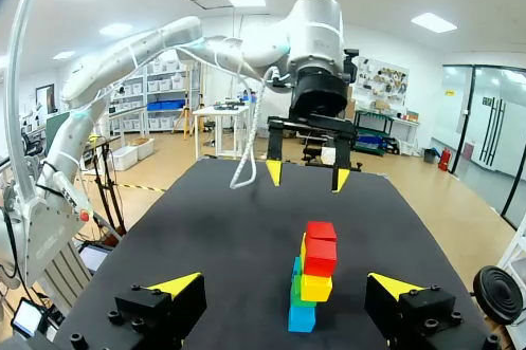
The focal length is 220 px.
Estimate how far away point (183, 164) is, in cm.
267.1
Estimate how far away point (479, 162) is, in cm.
298.4
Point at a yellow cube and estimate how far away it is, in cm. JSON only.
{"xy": [315, 288], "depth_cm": 22.5}
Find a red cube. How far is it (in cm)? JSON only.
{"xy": [321, 251], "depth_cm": 22.7}
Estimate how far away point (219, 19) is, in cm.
313.9
